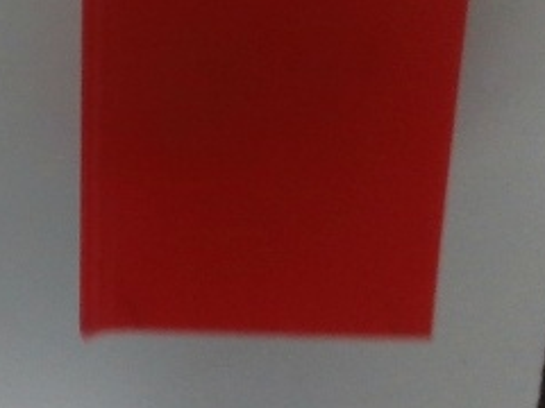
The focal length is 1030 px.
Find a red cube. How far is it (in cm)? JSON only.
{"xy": [269, 132], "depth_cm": 13.8}
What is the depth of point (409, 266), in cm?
14.6
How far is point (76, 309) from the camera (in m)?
0.194
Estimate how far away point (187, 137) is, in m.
0.138
